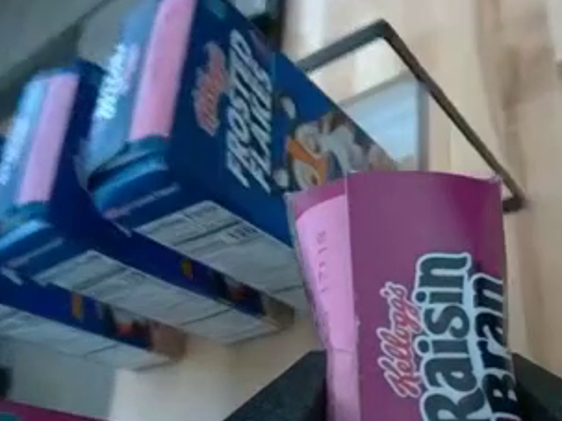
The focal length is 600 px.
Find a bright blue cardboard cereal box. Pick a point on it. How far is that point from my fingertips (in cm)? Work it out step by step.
Where the fingertips would meet: pixel (415, 378), depth ≈ 11.0 cm
Bright blue cardboard cereal box: pixel (219, 134), depth ≈ 18.3 cm
Ahead = object depth - fingertip depth = 18.3 - 11.0 = 7.3 cm
Right of the fingertips ≈ -5.3 cm
Down from the fingertips ≈ -6.1 cm
Total distance = √(ahead² + right² + down²) = √(7.3² + (-5.3)² + (-6.1)²) = 10.9 cm
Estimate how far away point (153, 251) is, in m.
0.223
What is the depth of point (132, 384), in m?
0.331
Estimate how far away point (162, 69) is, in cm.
17.7
